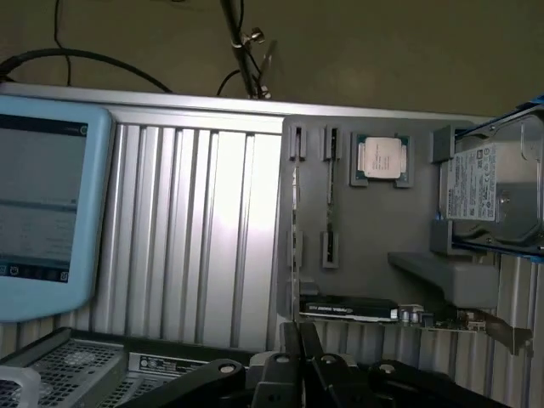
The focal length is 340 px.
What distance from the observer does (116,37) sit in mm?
1227

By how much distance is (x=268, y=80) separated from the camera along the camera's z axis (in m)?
1.209

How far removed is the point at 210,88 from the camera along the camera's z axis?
1.213 m

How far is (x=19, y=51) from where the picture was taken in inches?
48.49

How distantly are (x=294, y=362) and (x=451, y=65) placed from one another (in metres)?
1.401

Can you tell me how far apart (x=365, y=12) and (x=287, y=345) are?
138.0 cm

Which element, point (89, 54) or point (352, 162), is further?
point (89, 54)

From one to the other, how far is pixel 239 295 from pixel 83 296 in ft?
0.517

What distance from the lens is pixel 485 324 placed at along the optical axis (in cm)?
26.3

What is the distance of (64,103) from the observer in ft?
1.115

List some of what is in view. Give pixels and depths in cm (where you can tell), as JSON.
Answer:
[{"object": "light blue tablet", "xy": [43, 195], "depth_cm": 34.2}, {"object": "processor chip", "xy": [383, 156], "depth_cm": 34.5}, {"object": "hard drive", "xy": [493, 182], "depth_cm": 26.4}, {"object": "grey parts tray", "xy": [375, 230], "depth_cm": 35.7}, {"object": "ram", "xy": [294, 222]}, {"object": "graphics card", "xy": [348, 308], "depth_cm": 28.5}]

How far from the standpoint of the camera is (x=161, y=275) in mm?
366

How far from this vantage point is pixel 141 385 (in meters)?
0.324

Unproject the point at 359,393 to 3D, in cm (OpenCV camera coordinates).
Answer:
(2.2, 4.7, 8.4)

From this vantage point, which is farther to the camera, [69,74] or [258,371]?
[69,74]

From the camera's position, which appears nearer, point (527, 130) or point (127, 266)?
point (527, 130)

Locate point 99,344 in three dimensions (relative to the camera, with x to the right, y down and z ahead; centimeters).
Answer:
(-18.1, 14.4, 35.0)

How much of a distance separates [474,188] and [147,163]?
32.5 centimetres
